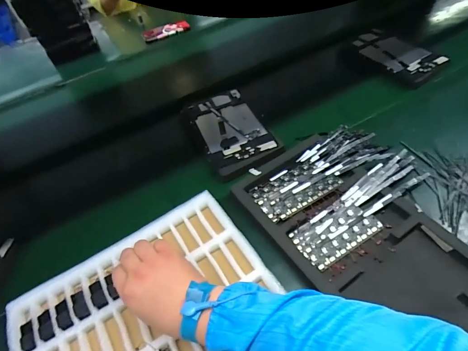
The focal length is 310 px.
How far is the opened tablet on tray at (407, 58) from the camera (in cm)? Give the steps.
Edge pixels: (352, 41), (436, 74)
Actual size ≈ 23.8 cm
Size in the image = √((436 − 352)² + (74 − 41)²) = 90 px
Distance from the camera = focal length × actual size ÷ size in the image = 310 × 23.8 ÷ 90 = 82.0 cm
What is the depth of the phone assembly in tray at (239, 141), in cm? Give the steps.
Edge pixels: (209, 98), (253, 167)
Actual size ≈ 18.7 cm
Size in the image = √((253 − 209)² + (167 − 98)²) = 82 px
Distance from the camera = focal length × actual size ÷ size in the image = 310 × 18.7 ÷ 82 = 70.7 cm
